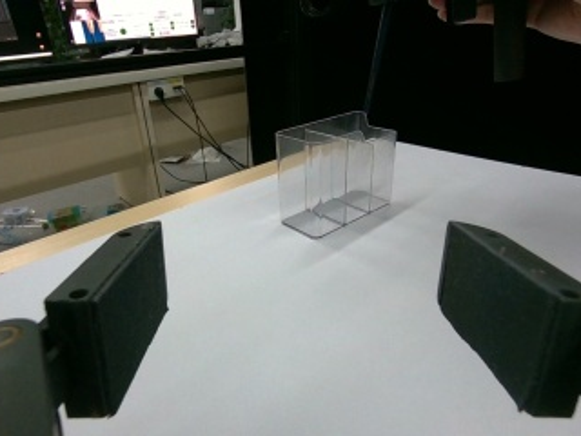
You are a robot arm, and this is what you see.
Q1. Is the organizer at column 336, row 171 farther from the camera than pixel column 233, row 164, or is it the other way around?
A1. Pixel column 233, row 164.

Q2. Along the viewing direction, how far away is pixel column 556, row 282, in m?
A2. Approximately 0.073 m.

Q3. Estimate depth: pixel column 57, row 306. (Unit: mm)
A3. Approximately 62 mm.

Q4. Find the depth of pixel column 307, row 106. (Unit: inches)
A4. Approximately 56.6 in.

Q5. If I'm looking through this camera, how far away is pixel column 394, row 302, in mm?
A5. Approximately 311 mm.

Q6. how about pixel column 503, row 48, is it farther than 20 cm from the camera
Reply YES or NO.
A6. YES.

